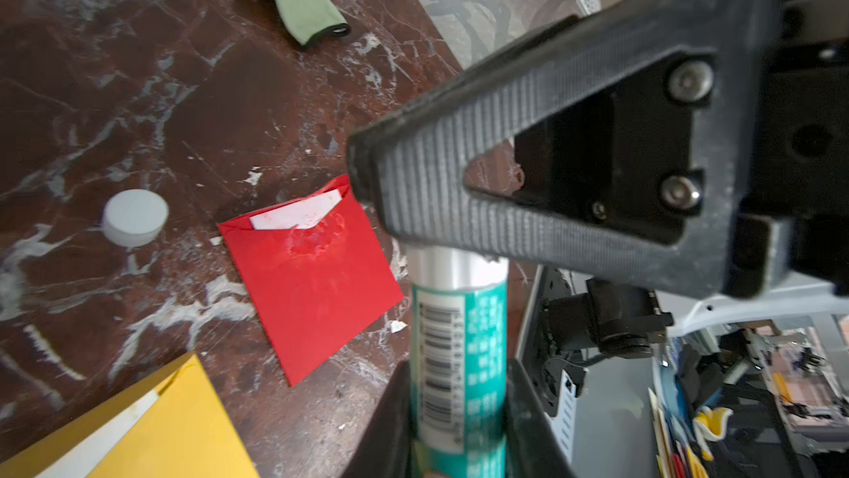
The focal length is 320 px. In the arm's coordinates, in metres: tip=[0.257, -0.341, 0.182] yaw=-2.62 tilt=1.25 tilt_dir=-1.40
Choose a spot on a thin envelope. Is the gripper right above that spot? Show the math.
Thin envelope: pixel (181, 444)
Where the gripper would land: (256, 413)
Gap right in the picture ≈ -0.032 m
Gap up in the picture ≈ -0.015 m
Picture right, in the arm's axes = (cos(yaw), sin(yaw)) = (cos(-2.62), sin(-2.62)) = (-0.867, -0.498)
Picture up, in the arm's axes = (-sin(yaw), cos(yaw)) = (0.498, -0.867)
Move = gap right · picture right + gap up · picture up = -0.032 · (-0.867, -0.498) + (-0.015) · (0.498, -0.867) = (0.020, 0.029) m
Goal = tip + move = (0.257, -0.341) + (0.020, 0.029) = (0.277, -0.312) m
Length of the move = √(0.020² + 0.029²) = 0.035 m
Lined up (within 0.02 m)? 0.035 ≥ 0.02, so no
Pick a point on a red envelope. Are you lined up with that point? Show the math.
Red envelope: pixel (319, 280)
Where the gripper would land: (256, 413)
Gap right in the picture ≈ 0.016 m
Gap up in the picture ≈ 0.080 m
Picture right, in the arm's axes = (cos(yaw), sin(yaw)) = (cos(-2.62), sin(-2.62)) = (-0.867, -0.498)
Picture up, in the arm's axes = (-sin(yaw), cos(yaw)) = (0.498, -0.867)
Move = gap right · picture right + gap up · picture up = 0.016 · (-0.867, -0.498) + 0.080 · (0.498, -0.867) = (0.026, -0.077) m
Goal = tip + move = (0.257, -0.341) + (0.026, -0.077) = (0.283, -0.418) m
Length of the move = √(0.026² + (-0.077)²) = 0.081 m
Lined up (within 0.02 m)? 0.081 ≥ 0.02, so no
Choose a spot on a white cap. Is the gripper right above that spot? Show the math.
White cap: pixel (136, 212)
Where the gripper would land: (256, 413)
Gap right in the picture ≈ -0.094 m
Gap up in the picture ≈ 0.077 m
Picture right, in the arm's axes = (cos(yaw), sin(yaw)) = (cos(-2.62), sin(-2.62)) = (-0.867, -0.498)
Picture up, in the arm's axes = (-sin(yaw), cos(yaw)) = (0.498, -0.867)
Move = gap right · picture right + gap up · picture up = -0.094 · (-0.867, -0.498) + 0.077 · (0.498, -0.867) = (0.120, -0.020) m
Goal = tip + move = (0.257, -0.341) + (0.120, -0.020) = (0.377, -0.361) m
Length of the move = √(0.120² + (-0.020)²) = 0.122 m
Lined up (within 0.02 m)? 0.122 ≥ 0.02, so no
